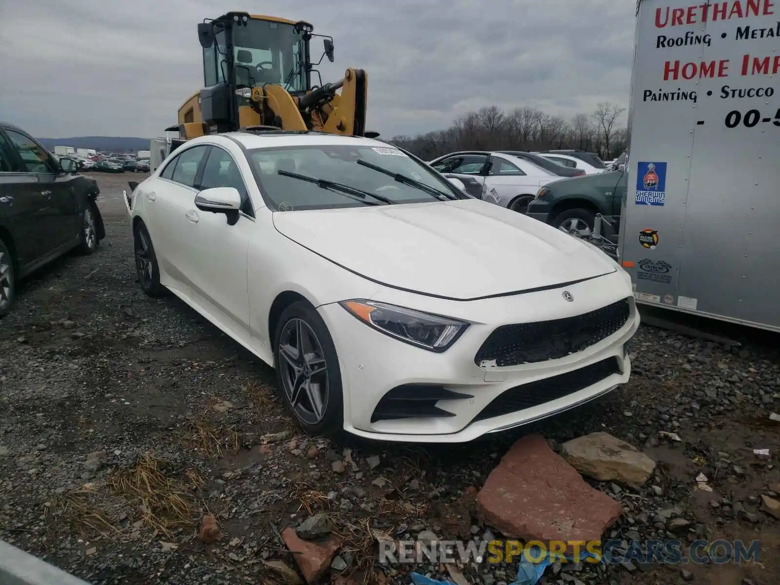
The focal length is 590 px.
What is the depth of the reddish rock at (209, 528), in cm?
242.0
